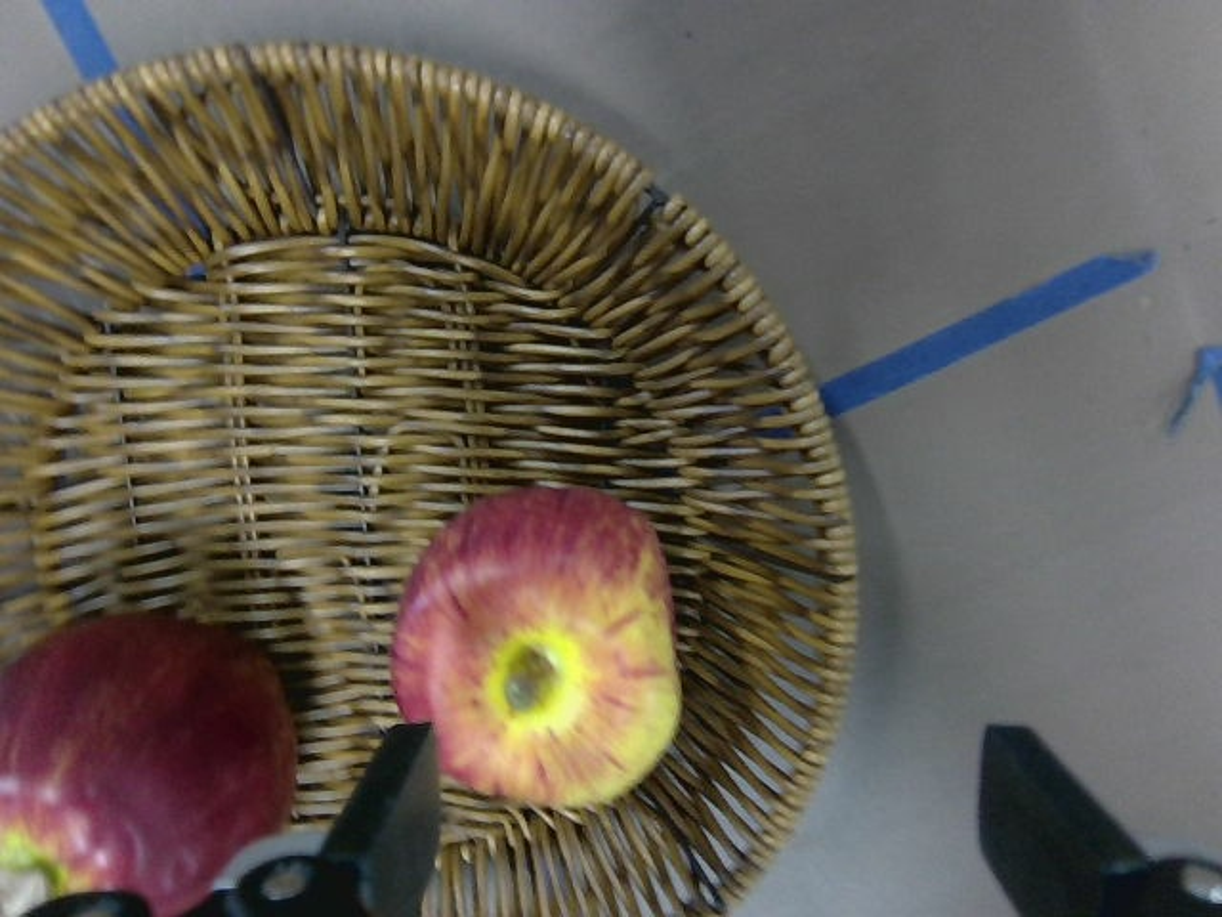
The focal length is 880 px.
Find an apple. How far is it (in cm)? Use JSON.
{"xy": [531, 650], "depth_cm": 18.8}
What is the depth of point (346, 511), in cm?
22.3
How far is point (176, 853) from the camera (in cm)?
17.7
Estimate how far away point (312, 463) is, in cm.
22.3
